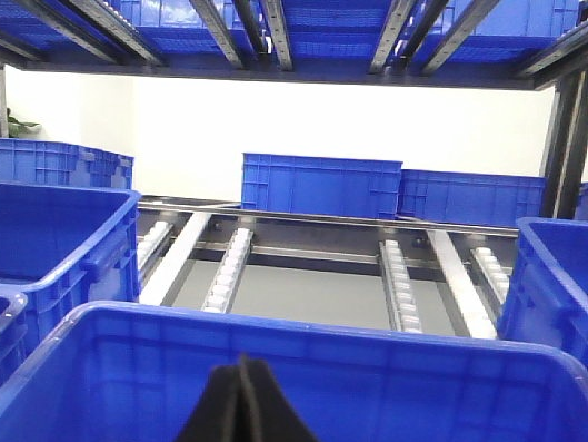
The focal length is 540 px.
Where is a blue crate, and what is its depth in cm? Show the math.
Location: (295, 184)
Endpoints: (242, 181), (398, 190)
Apparent size = sqrt((398 - 242)**2 + (190 - 181)**2) = 156 px
Real size ~ 40.0 cm
Depth = focal length * real size / apparent size = 540 * 40.0 / 156 = 138.5 cm
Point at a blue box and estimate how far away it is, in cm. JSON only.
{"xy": [58, 245], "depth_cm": 83.6}
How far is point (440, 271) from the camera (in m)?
1.025
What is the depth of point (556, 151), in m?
1.635
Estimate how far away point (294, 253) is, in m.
1.107
